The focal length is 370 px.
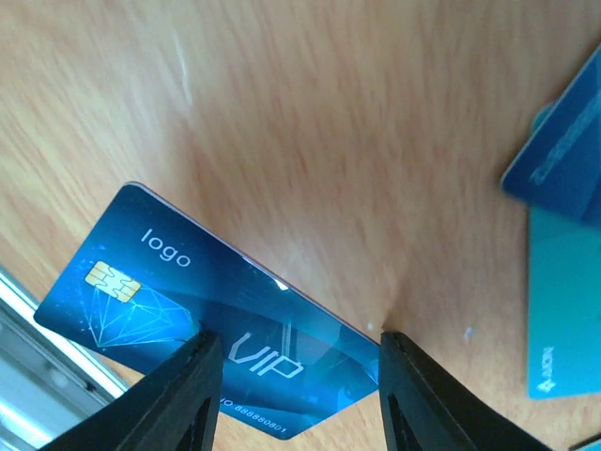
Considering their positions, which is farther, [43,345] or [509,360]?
[43,345]

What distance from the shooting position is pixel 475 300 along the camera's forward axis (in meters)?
0.081

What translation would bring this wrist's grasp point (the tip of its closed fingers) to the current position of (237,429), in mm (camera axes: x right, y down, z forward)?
(-20, 32, 20)

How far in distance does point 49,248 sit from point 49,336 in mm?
61

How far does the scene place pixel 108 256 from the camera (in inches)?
3.12

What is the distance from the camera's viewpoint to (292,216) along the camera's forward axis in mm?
72

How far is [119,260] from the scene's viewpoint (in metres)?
0.080

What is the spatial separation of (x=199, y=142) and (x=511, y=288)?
7.1cm

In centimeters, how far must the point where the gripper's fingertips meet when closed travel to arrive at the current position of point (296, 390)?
1.4

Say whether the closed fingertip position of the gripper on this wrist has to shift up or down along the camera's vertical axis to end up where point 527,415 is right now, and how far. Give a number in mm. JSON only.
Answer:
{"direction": "down", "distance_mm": 21}

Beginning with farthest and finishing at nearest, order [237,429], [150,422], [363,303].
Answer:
[237,429] > [363,303] > [150,422]

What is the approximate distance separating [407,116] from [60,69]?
5.7 centimetres

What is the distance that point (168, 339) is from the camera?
92 mm

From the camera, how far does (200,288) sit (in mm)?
83

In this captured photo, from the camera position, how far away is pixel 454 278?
3.08 inches

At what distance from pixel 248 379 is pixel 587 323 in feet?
0.273

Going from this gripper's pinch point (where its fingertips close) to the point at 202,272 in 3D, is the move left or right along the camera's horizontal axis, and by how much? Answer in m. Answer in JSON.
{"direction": "left", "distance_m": 0.021}

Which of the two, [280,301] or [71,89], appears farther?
[280,301]

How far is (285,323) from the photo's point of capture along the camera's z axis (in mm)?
88

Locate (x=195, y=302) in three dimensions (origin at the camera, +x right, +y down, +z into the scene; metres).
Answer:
(-0.024, 0.018, 0.085)

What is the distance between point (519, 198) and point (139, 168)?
7.0 centimetres

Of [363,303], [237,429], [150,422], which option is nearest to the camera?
[150,422]

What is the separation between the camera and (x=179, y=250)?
0.078 meters

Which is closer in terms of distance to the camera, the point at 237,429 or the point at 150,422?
the point at 150,422

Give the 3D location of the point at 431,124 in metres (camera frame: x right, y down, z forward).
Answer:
(0.022, -0.016, 0.061)

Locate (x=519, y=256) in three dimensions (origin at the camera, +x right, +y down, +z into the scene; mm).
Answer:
(45, 7, 74)

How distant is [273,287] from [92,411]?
0.351ft
